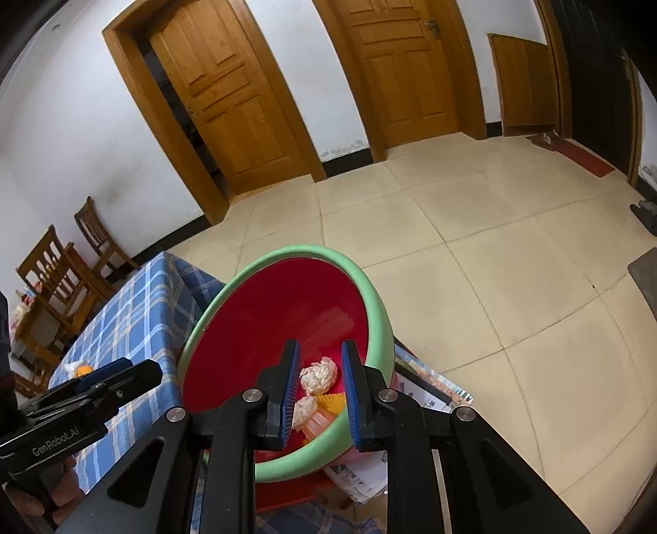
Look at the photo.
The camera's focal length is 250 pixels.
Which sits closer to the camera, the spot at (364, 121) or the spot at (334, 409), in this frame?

spot at (334, 409)

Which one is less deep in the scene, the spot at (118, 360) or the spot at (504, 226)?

spot at (118, 360)

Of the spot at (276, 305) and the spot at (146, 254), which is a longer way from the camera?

spot at (146, 254)

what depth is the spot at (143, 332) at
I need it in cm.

27

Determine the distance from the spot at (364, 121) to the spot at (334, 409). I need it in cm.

166

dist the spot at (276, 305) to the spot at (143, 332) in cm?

19

